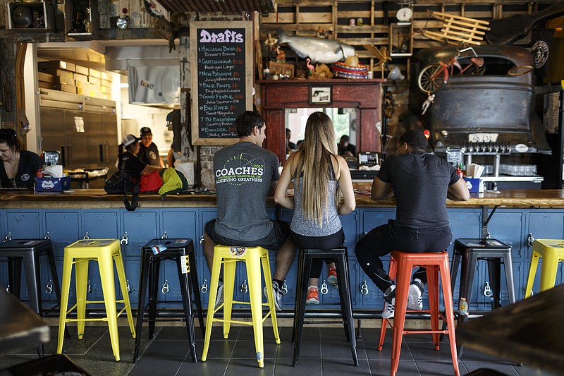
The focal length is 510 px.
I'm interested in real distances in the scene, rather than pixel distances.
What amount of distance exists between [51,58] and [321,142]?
21.1 ft

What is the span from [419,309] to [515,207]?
111cm

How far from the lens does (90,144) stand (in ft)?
27.0

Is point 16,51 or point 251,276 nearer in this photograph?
point 251,276

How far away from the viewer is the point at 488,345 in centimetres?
143

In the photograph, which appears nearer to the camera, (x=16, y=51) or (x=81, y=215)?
(x=81, y=215)

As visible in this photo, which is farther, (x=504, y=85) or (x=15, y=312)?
(x=504, y=85)

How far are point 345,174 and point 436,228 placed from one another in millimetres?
672

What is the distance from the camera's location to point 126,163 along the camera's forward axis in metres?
6.45

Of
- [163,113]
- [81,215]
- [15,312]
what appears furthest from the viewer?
[163,113]

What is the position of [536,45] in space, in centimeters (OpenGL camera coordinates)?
(345, 193, -688)

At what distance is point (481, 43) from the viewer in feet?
23.9

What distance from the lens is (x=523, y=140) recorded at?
658 cm

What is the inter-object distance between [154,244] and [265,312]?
113cm

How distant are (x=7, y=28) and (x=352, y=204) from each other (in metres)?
4.70

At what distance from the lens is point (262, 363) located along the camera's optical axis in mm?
3379

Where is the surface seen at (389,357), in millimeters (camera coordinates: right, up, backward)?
(752, -1183, -3559)

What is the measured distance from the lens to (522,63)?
6680mm

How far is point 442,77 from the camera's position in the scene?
6.57 meters

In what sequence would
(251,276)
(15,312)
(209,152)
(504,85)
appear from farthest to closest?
(504,85), (209,152), (251,276), (15,312)

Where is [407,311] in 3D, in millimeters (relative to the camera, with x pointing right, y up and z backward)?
(951, -938, -3867)

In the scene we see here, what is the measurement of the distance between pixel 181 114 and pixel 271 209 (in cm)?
236

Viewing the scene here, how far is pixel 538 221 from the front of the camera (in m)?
3.88
